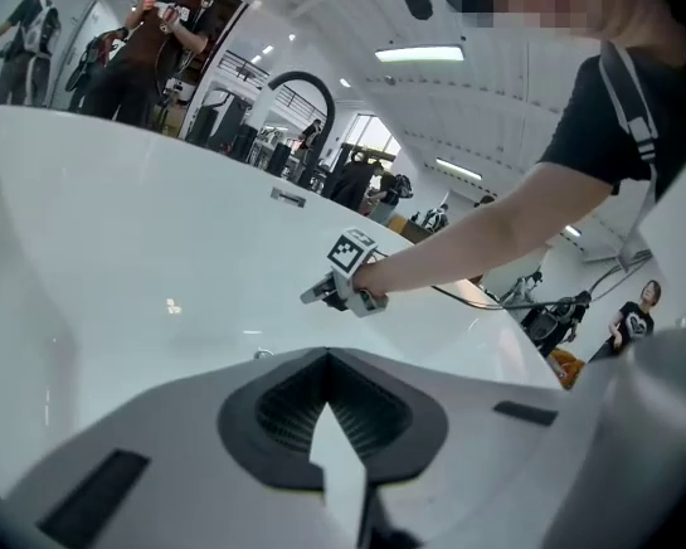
Of the spot at pixel 224,325 and the spot at pixel 417,134, the camera is farther from the spot at pixel 417,134.
Of the spot at pixel 241,224 and the spot at pixel 241,91, the camera is farther from the spot at pixel 241,91.
Of the spot at pixel 230,118 and the spot at pixel 434,117, the camera is farther from the spot at pixel 434,117.
